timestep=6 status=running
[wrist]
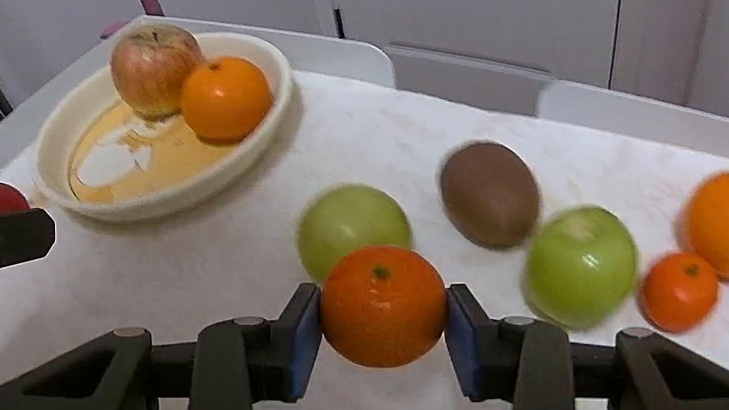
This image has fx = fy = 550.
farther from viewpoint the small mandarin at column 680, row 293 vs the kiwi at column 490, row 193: The kiwi.
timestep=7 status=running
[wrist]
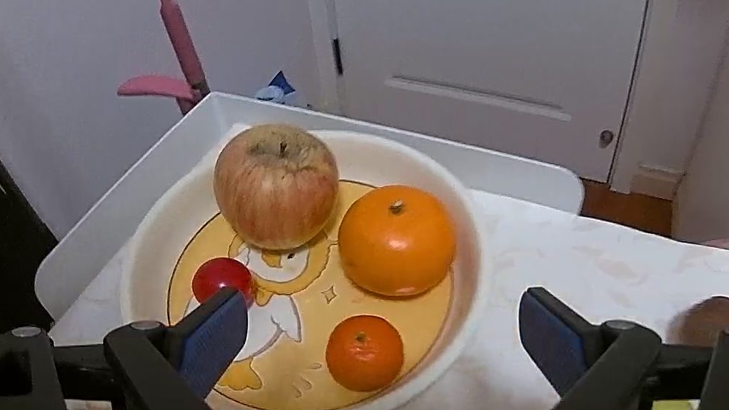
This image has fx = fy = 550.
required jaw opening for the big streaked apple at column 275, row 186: 0.070 m.
